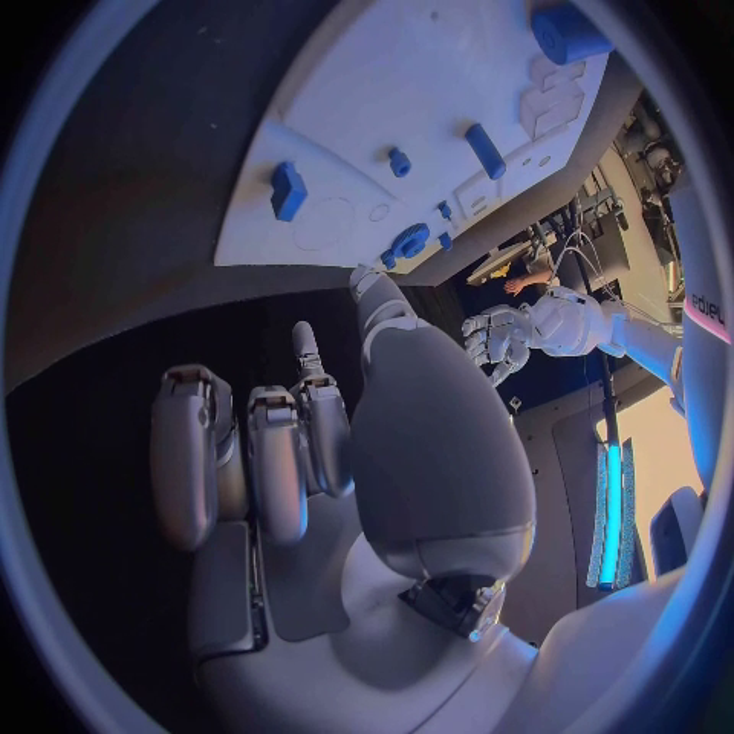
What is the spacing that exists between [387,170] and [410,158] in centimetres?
2.0

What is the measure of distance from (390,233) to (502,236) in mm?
507

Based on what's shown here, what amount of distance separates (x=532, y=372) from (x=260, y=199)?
3.084 meters

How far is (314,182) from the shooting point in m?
0.126

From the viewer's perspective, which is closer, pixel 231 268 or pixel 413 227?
pixel 231 268

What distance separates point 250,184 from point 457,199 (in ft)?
0.807

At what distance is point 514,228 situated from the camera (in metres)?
0.469

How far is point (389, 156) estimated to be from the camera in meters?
0.114

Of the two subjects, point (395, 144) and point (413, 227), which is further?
point (413, 227)

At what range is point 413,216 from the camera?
0.752ft

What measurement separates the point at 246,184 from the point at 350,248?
0.503 ft

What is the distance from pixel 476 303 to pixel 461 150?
8.125 feet

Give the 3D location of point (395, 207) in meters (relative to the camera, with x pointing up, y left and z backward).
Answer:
(0.140, -0.036, -0.197)

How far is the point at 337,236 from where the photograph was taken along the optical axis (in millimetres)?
202

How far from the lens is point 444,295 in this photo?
2016 millimetres

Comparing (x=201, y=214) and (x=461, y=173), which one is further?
(x=461, y=173)

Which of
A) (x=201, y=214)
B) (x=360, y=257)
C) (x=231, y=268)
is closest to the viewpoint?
(x=201, y=214)

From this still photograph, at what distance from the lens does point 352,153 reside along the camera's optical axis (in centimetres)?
10.3

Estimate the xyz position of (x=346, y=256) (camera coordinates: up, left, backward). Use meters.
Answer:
(0.115, 0.021, -0.250)

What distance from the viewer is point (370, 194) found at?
0.542 ft

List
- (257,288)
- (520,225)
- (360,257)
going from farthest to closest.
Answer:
(520,225) → (360,257) → (257,288)

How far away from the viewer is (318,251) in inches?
8.33

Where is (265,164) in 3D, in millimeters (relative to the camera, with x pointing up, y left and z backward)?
(99, 59, -94)
